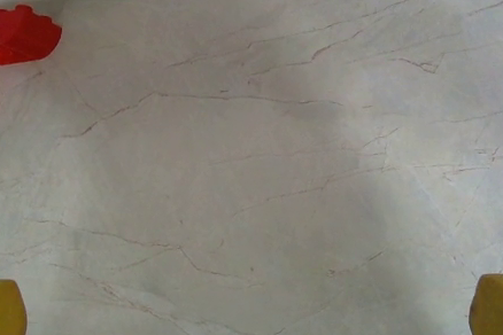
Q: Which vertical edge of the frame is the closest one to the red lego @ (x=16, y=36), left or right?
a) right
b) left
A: b) left
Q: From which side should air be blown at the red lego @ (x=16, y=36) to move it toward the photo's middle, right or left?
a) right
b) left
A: b) left
